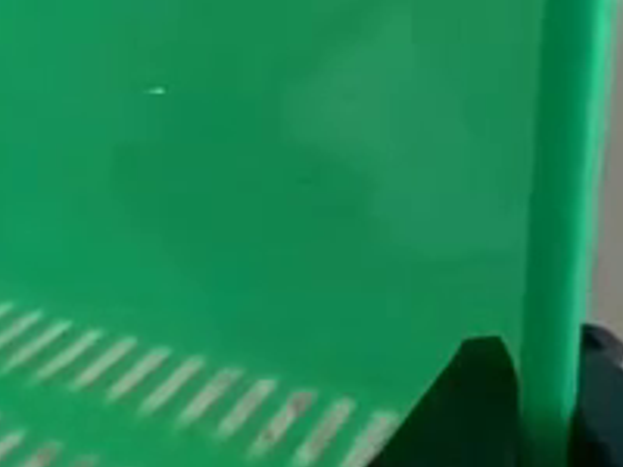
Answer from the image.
Input: how far is pixel (70,70) from pixel (1,303) in real life
Use m. Roughly is fine.
Output: 0.05 meters
Input: How far off is pixel (147,372) from whoever took this picture? Use m. Roughly is fine.
Output: 0.21 meters
Input: distance pixel (20,325) and pixel (334,231)
Use m. Roughly is fine.
Output: 0.07 meters
Input: Can you tell me which is farther away, pixel (334,231) or pixel (1,303)?
Output: Pixel (1,303)
Input: Check which of pixel (20,325) and pixel (443,147) is farther from the camera.
Output: Pixel (20,325)
Input: How far away from the viewer does pixel (70,70) sit? Use m. Roughly is fine.
Output: 0.21 meters
